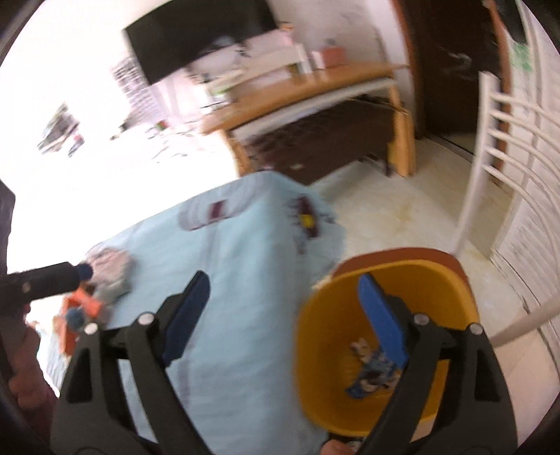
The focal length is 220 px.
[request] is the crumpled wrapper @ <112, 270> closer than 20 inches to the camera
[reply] Yes
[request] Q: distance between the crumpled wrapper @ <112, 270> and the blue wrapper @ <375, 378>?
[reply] Approximately 18.2 inches
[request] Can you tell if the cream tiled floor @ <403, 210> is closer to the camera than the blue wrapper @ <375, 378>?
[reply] No
